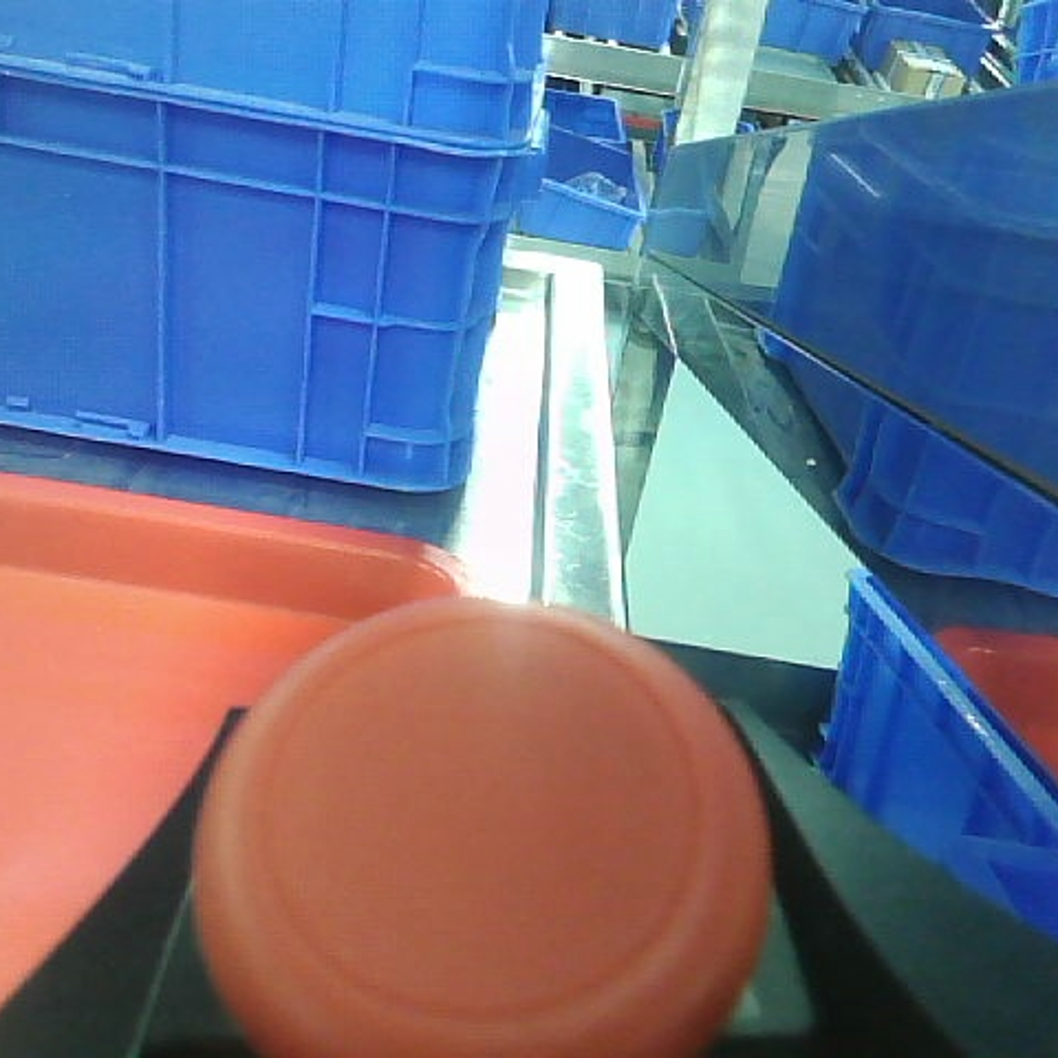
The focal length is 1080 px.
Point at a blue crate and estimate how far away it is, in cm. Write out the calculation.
Pixel: (67, 254)
Opposite edges: (101, 438), (157, 96)
Span in pixels = sqrt((157 - 101)^2 + (438 - 96)^2) = 347 px
Physical span: about 15.5 cm
Depth = focal length * physical span / span in pixels = 1080 * 15.5 / 347 = 48.2 cm
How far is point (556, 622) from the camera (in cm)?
9.2
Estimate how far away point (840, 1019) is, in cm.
7.9
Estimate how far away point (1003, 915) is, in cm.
7.8
